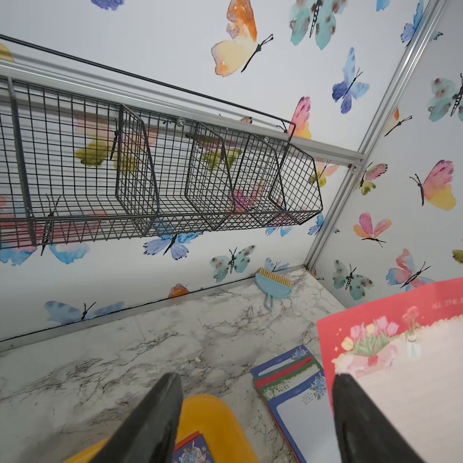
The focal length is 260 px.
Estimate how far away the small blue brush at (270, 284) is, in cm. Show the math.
Real size ~ 10.8 cm
Opposite edges: (258, 269), (281, 298)
Size in the image = sqrt((281 - 258)**2 + (298 - 269)**2) = 37 px
Depth = focal length * real size / size in the image = 260 * 10.8 / 37 = 75.9 cm
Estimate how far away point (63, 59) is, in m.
0.292
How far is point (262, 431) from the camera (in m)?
0.457
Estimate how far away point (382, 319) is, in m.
0.164
